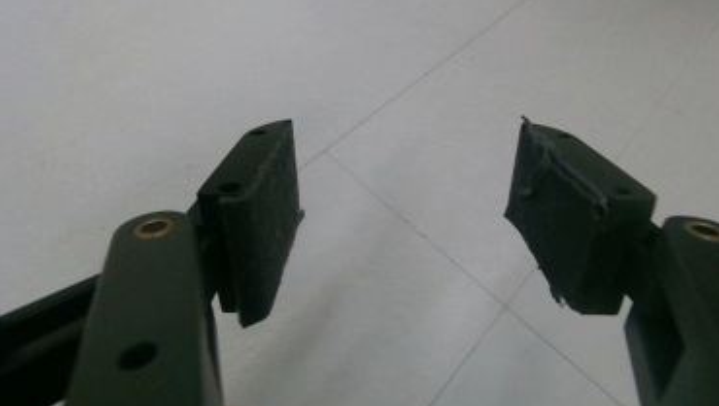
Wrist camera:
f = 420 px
Operator: Tell me the distance from the viewpoint to the spot at pixel (387,228).
Robot: 16.0 centimeters.
Operator: If you measured straight from the spot at pixel (339,220) to the spot at pixel (294,327) with a ruler, what would you get?
Robot: 4.2 centimeters.
Operator: I'd like to know the distance between the spot at pixel (550,121) and the spot at pixel (609,368).
Robot: 10.8 centimeters.
Operator: Estimate the distance from the camera to the spot at pixel (609,368).
Robot: 13.9 centimeters.
Operator: Measure the straight-line distance from the spot at pixel (387,228) to the spot at pixel (440,403).
Robot: 6.2 centimeters.
Operator: distance from camera to the spot at pixel (513,239)?
Robot: 16.1 centimeters.
Operator: Where along the depth axis is the spot at pixel (339,220), counting from the camera?
Robot: 16.0 centimeters.
